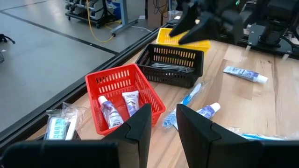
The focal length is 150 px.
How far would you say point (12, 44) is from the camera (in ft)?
7.424

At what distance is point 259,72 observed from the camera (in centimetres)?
41.9

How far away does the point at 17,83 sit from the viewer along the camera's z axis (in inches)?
62.88

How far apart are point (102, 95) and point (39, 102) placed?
1.419 metres

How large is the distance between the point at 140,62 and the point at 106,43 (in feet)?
7.086

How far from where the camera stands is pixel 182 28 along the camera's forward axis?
0.345m

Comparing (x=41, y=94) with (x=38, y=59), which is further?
(x=38, y=59)

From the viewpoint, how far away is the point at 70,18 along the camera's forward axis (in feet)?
10.277

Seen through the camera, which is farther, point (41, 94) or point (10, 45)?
point (10, 45)

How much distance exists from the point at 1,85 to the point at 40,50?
0.754 meters

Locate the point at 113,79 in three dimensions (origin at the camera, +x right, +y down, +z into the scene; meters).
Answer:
(-0.084, -0.013, 0.342)

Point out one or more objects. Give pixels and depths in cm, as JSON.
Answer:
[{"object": "red basket", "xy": [117, 87], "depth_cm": 35.4}]

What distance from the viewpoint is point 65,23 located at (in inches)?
114.38

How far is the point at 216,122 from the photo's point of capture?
297 millimetres

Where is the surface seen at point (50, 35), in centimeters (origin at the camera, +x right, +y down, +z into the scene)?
(-169.0, -84.9, 252.9)

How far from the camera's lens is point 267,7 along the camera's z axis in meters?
0.442

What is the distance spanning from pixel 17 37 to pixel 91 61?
5.137ft

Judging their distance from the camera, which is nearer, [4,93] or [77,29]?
[4,93]
